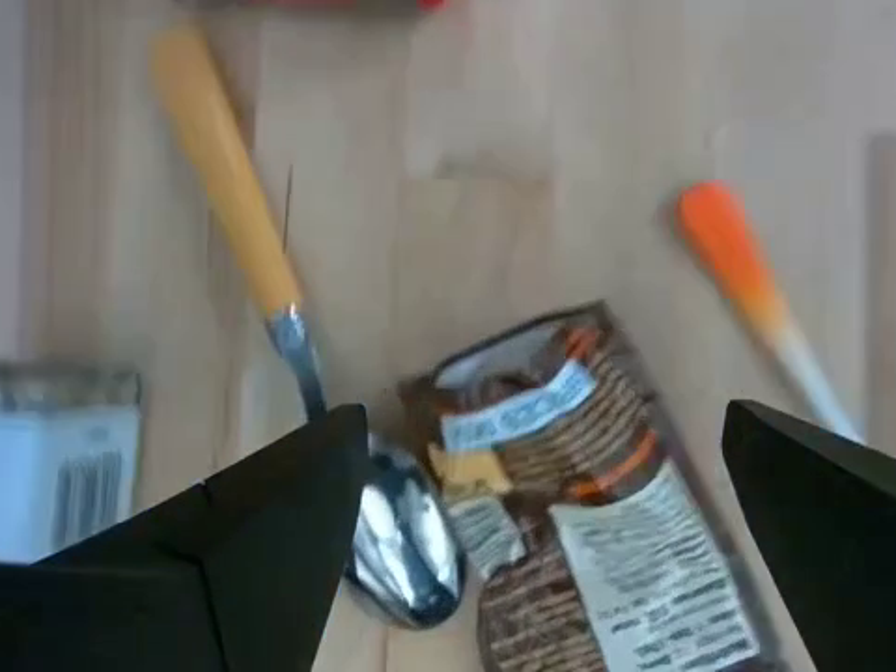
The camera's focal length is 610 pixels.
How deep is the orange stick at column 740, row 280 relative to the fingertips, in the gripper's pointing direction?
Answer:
6.5 centimeters.
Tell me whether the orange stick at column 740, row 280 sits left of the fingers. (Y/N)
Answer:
N.
